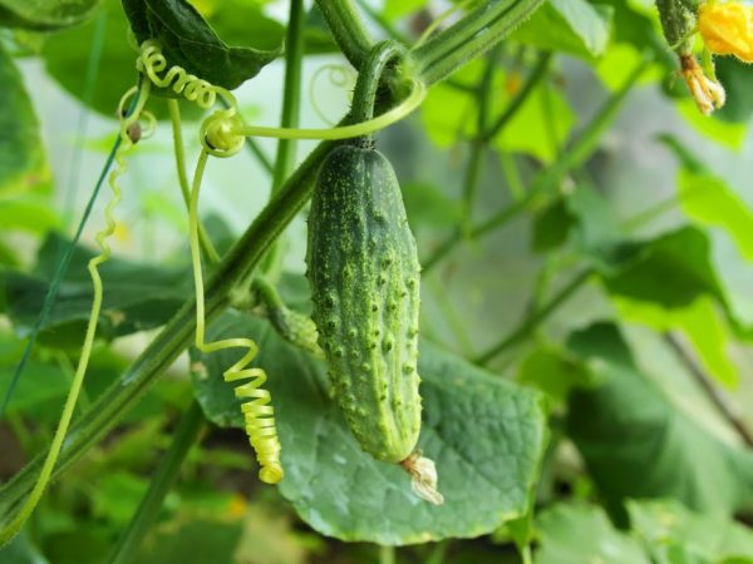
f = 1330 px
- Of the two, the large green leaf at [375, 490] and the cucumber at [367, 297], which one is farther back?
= large green leaf
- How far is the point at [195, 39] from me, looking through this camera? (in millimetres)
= 375
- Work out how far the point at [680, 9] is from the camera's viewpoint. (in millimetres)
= 388
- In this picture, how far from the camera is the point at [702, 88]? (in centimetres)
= 38.6
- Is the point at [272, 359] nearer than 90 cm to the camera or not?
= yes
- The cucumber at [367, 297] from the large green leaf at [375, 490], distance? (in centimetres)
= 11.3
